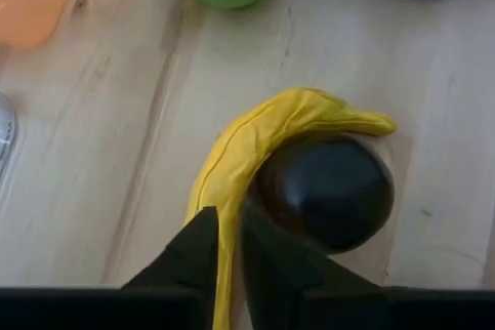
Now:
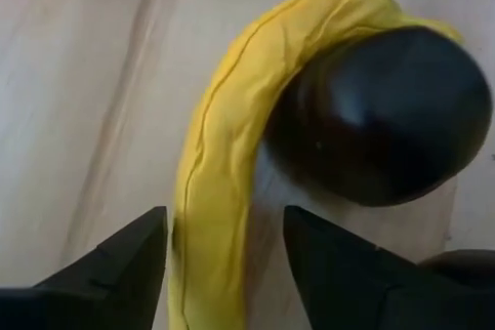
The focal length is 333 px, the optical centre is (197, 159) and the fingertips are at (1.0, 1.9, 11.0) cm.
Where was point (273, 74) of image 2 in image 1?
[247, 163]
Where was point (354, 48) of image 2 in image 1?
[300, 150]
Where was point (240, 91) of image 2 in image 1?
[224, 176]
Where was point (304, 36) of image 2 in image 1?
[271, 133]
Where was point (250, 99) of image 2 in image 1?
[231, 182]
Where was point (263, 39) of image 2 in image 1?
[241, 138]
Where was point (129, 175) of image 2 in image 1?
[149, 224]
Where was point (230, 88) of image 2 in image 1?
[217, 173]
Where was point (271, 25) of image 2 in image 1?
[246, 126]
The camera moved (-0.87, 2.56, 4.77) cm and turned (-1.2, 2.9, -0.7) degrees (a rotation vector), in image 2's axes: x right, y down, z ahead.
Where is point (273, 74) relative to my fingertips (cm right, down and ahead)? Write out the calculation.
Match in image 1: (247, 163)
Lens distortion: small
Corrected for the turn = (247, 163) rotated by (1.2, -2.9, 0.7) degrees = (230, 157)
Disparity in y = 157 - 74 = 83 px
Pixels from centre = 157 - 159 = -2 px
Depth = (focal length * move down - pixels from centre * move ahead) / disparity = (333 * 2.56 - (-2) * 4.77) / 83 = (852.48 - (-9.54)) / 83 = 862.02 / 83 = 10.4 cm
Right of the camera = (x - centre x) * depth / focal length = (273 - 197) * 10.4 / 333 = 2.4 cm
Down from the camera = (y - centre y) * depth / focal length = (74 - 159) * 10.4 / 333 = -2.7 cm
From the fingertips = (right, down, depth) - fingertips = (2.4, -2.7, 10.4) - (1.0, 1.9, 11.0) = (1.4, -4.6, -0.6) cm
If I closed now, would that point be between the fingertips? no
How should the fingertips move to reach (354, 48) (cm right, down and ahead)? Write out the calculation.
Match in image 1: (300, 150)
Lens distortion: small
Corrected for the turn = (300, 150) rotated by (1.2, -2.9, 0.7) degrees = (282, 144)
Disparity in y = 144 - 48 = 96 px
Pixels from centre = 144 - 159 = -15 px
Depth = (focal length * move down - pixels from centre * move ahead) / disparity = (333 * 2.56 - (-15) * 4.77) / 96 = (852.48 - (-71.55)) / 96 = 924.03 / 96 = 9.6 cm
Right of the camera = (x - centre x) * depth / focal length = (354 - 197) * 9.6 / 333 = 4.5 cm
Down from the camera = (y - centre y) * depth / focal length = (48 - 159) * 9.6 / 333 = -3.2 cm
From the fingertips = (right, down, depth) - fingertips = (4.5, -3.2, 9.6) - (1.0, 1.9, 11.0) = (3.5, -5.1, -1.4) cm
If I closed now, would that point be between the fingertips? no
